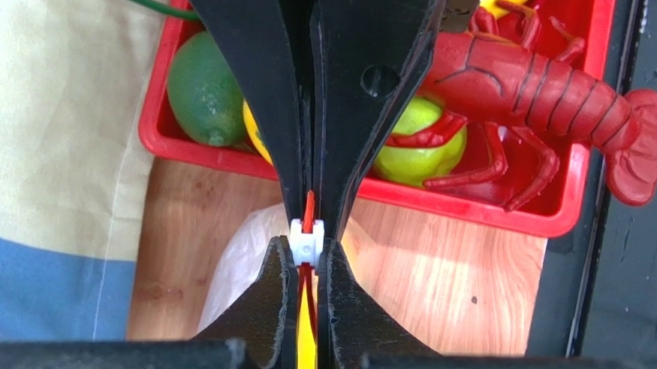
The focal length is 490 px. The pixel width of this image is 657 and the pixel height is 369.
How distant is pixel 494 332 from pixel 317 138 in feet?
1.012

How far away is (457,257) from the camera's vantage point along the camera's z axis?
15.10 inches

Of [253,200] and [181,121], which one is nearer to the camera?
[181,121]

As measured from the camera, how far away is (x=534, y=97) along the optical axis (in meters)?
0.294

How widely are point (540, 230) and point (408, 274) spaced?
0.111 metres

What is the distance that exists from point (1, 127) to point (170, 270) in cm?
16.8

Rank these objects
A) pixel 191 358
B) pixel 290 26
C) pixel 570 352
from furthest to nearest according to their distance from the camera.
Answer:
1. pixel 570 352
2. pixel 290 26
3. pixel 191 358

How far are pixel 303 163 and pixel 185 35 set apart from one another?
244 mm

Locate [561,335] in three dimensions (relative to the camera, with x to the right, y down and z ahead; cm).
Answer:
(18.0, 11.7, 37.9)

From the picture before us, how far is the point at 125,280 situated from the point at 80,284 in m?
0.027

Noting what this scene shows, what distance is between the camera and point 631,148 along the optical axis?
1.007ft

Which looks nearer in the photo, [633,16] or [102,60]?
[102,60]

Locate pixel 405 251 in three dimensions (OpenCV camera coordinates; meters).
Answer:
(0.060, 0.053, 0.386)

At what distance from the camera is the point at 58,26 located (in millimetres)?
279

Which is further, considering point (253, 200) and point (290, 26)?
point (253, 200)

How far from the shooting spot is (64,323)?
0.294 metres

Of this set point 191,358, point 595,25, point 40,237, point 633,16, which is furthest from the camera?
point 633,16

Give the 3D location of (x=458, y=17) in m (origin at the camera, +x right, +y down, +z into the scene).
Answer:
(0.037, -0.048, 0.143)

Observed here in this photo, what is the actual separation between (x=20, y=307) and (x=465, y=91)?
0.977 feet

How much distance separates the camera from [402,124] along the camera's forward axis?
1.065ft

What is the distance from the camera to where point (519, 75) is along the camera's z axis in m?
0.294

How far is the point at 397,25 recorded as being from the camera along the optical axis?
0.088m

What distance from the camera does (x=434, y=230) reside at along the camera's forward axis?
38.7 cm
